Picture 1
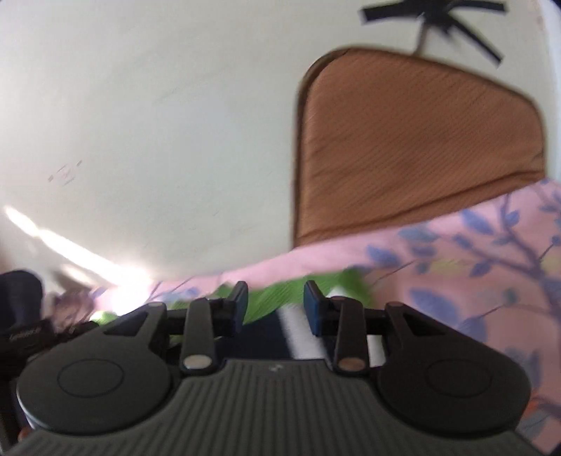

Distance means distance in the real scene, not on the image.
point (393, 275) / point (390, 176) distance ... 11 cm
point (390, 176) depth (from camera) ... 25 cm
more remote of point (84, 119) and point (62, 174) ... point (62, 174)
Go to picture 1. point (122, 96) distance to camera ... 24 cm
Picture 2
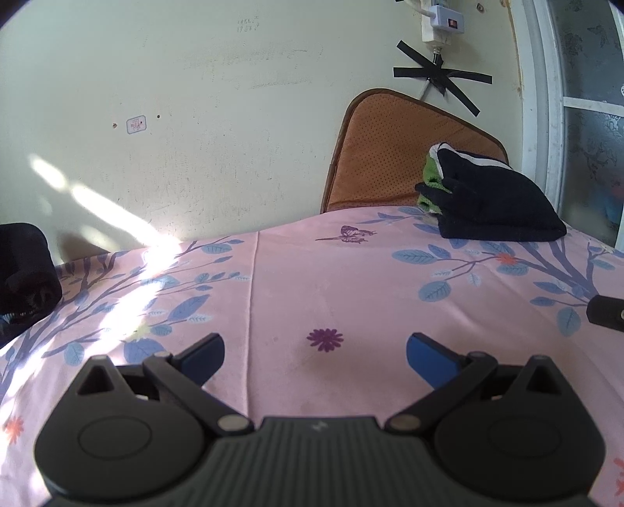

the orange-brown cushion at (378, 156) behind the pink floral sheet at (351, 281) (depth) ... 15 cm
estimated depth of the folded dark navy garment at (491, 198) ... 31 cm
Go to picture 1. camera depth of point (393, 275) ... 19 cm
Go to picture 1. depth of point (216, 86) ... 23 cm
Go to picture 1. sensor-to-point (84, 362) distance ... 5 cm
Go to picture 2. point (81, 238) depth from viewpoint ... 38 cm
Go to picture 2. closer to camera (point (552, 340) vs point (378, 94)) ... point (552, 340)
